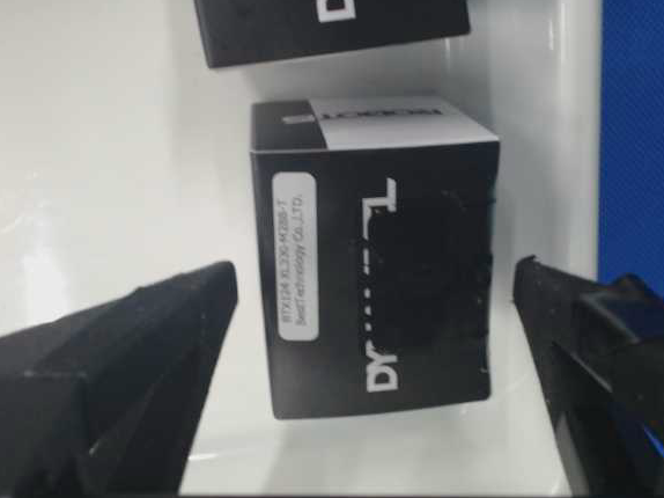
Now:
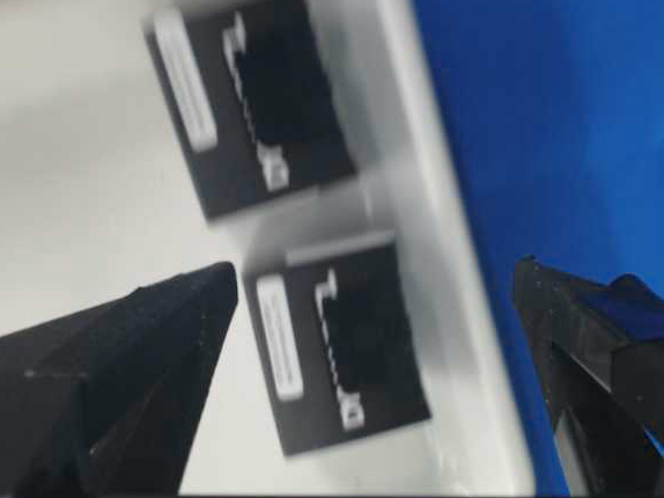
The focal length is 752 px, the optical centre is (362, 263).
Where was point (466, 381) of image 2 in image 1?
hidden
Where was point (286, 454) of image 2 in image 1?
[279, 416]
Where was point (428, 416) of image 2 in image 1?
[486, 394]
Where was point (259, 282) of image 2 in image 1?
[278, 178]
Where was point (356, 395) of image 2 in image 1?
[392, 358]
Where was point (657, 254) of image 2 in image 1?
out of view
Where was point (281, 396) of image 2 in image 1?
[284, 341]
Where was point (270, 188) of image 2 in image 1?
[320, 26]
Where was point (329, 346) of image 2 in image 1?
[366, 286]
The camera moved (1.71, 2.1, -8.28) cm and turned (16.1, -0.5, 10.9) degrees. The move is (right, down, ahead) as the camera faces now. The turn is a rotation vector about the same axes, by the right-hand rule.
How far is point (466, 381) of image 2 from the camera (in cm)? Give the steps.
In image 1: hidden, so can't triangulate
Depth ≈ 27.0 cm
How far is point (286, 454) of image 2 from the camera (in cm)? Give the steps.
In image 1: (279, 416)
Lens distortion: small
Corrected for the turn = (279, 416) rotated by (-16.1, 0.5, -10.9) degrees = (332, 669)
Shift in y = 669 - 454 = 215 px
Pixels from centre = 669 - 263 = 406 px
Depth = (focal length × move down - pixels from centre × move ahead) / shift = (752 × 2.1 - 406 × (-8.28)) / 215 = (1579.2 - (-3361.68)) / 215 = 4940.88 / 215 = 23.0 cm
